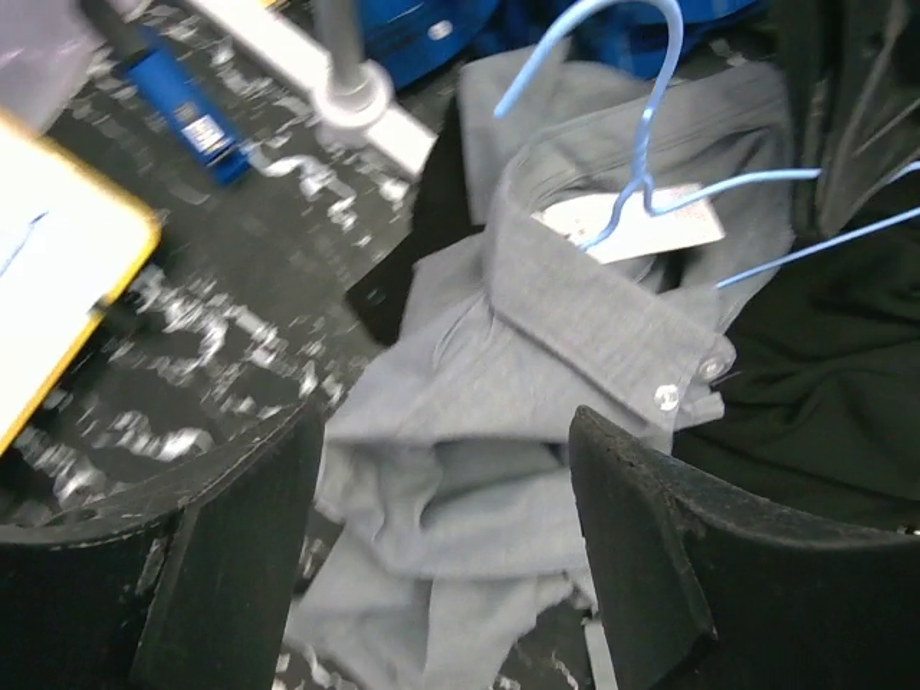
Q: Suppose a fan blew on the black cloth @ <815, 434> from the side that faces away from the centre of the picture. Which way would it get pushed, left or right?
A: Left
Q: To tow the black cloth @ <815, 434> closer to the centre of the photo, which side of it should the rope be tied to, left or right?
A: Left
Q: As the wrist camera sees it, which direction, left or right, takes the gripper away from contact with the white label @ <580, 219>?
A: Left
